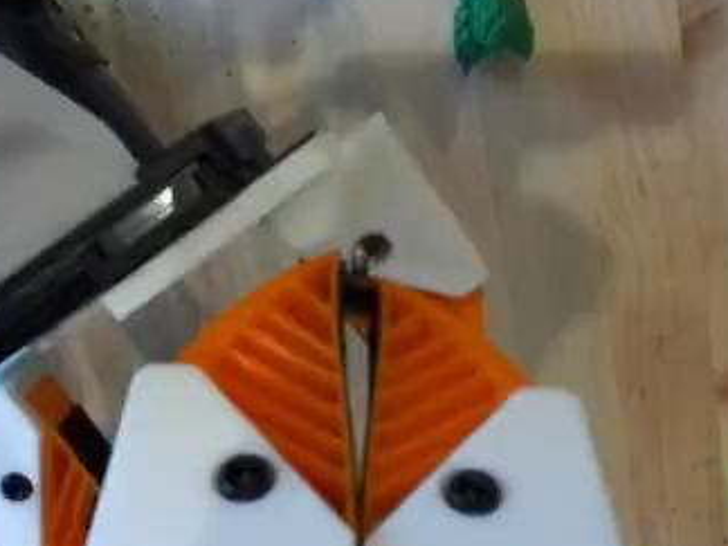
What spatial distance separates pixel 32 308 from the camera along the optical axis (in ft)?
0.718

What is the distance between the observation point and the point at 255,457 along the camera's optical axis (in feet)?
0.462

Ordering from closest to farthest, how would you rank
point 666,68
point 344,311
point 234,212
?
point 344,311 < point 234,212 < point 666,68

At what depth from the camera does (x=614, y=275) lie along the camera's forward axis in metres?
0.400

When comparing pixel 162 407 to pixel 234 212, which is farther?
pixel 234 212

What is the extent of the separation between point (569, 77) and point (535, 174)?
46 mm

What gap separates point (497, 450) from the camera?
14.9cm

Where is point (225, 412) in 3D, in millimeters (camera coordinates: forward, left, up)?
(153, 26, -26)

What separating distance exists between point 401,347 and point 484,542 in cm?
5.7

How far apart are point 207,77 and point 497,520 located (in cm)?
30.6

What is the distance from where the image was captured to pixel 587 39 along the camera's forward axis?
37.8 centimetres

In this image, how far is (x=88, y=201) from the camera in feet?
0.665

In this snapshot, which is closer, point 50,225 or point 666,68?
point 50,225

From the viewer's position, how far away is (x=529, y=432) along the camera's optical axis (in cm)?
15.4

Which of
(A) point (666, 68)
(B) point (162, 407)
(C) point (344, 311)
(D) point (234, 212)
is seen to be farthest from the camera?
(A) point (666, 68)

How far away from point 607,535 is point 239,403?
0.072 m

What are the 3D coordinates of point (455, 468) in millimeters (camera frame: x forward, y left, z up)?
(143, -16, -34)

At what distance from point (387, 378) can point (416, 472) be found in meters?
0.026

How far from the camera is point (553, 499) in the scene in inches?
5.36

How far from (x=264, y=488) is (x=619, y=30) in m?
0.312

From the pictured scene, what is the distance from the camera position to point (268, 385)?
16.4cm

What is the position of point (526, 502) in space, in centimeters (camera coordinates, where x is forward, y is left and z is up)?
(13.6, -2.7, -3.8)

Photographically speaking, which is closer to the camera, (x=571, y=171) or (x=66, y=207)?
(x=66, y=207)
